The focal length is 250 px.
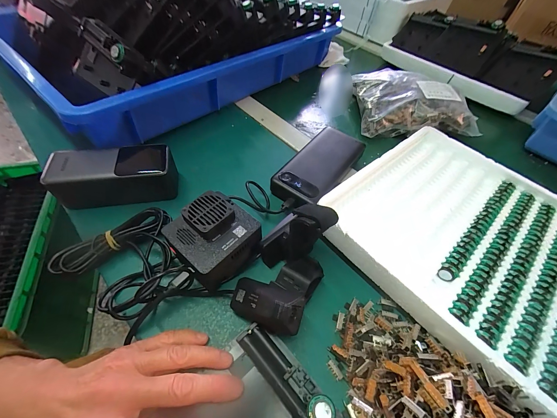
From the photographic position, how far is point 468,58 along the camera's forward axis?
1.773 ft

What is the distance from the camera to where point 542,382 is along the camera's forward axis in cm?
20.5

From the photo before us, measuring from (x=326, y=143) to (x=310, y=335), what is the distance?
25.1 cm

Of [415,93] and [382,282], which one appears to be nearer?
[382,282]

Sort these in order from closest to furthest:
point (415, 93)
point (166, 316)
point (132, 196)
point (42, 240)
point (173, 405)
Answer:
point (173, 405) → point (166, 316) → point (132, 196) → point (415, 93) → point (42, 240)

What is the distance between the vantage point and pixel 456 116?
42.2 cm

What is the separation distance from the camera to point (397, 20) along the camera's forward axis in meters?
0.69

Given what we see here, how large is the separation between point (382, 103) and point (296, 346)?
40.9 cm

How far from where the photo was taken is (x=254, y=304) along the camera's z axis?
21.6 centimetres

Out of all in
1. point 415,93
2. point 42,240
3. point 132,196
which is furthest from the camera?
point 42,240

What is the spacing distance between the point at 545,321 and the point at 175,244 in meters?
0.35

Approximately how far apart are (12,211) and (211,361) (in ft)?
3.22

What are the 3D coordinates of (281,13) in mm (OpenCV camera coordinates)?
(5, -329, 425)

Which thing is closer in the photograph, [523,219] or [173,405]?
[173,405]

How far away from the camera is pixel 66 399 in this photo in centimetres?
18.2

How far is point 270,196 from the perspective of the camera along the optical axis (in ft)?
1.12

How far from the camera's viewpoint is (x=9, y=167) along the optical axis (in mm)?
866

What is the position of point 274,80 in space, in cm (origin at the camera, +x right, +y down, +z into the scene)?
(-0.9, -25.7, 50.4)

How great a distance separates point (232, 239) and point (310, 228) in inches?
3.01

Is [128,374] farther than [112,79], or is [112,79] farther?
[112,79]

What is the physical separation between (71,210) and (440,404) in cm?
41.0

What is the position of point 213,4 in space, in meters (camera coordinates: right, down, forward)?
(-0.091, -0.285, 0.350)

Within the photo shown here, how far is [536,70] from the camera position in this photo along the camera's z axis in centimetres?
49.9
